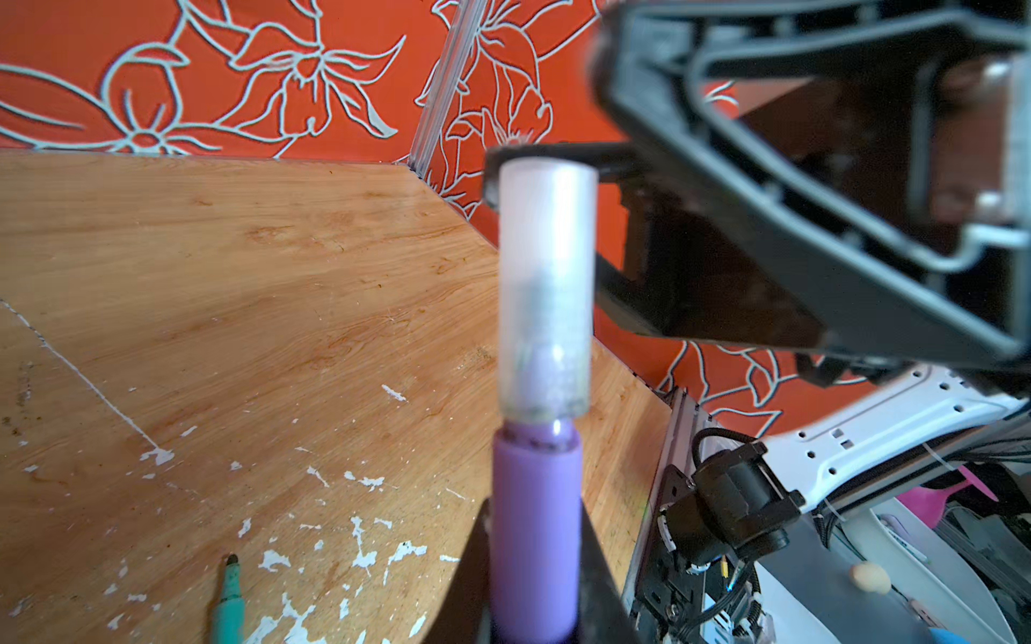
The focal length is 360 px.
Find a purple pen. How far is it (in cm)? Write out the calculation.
Position in the image: (549, 189)
Opposite edges: (500, 400), (589, 402)
Span in the image = √((589 − 500)² + (402 − 400)²) = 89 px
Actual span ≈ 1.5 cm
Depth = focal length × actual span ÷ span in the image = 360 × 1.5 ÷ 89 = 6.1 cm
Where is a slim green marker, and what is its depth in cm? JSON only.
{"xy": [227, 622], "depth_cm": 20.9}
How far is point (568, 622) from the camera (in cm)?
6.0
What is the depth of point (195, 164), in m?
0.469
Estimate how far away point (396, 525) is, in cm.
29.8
